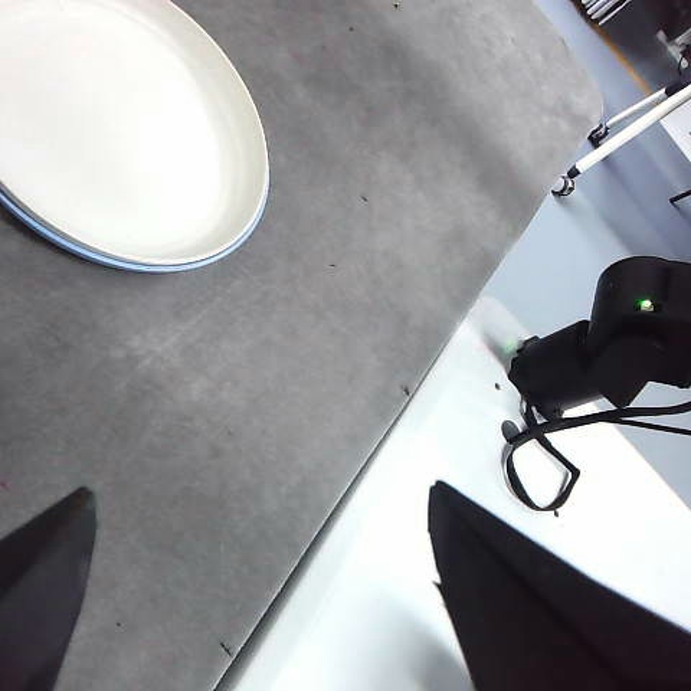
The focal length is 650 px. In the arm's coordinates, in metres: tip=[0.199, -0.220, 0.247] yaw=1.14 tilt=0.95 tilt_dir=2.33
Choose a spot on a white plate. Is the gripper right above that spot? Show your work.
White plate: at (107, 121)
Going straight down, the gripper lands at: (43, 622)
Error right in the image ≈ -0.009 m, ignoring height (the point only appears right of the landing spot because of the viewpoint)
Error up in the image ≈ 0.291 m
Image right, in the arm's axes = (cos(yaw), sin(yaw)) = (cos(1.14), sin(1.14)) = (0.418, 0.909)
Image up, in the arm's axes = (-sin(yaw), cos(yaw)) = (-0.909, 0.418)
Move = error right · image right + error up · image up = -0.009 · (0.418, 0.909) + 0.291 · (-0.909, 0.418) = (-0.268, 0.113) m
New position = tip + move = (0.199, -0.220) + (-0.268, 0.113) = (-0.069, -0.107) m
Distance to move = √((-0.268)² + 0.113²) = 0.291 m
Lined up (within 0.02 m)? 0.291 ≥ 0.02, so no
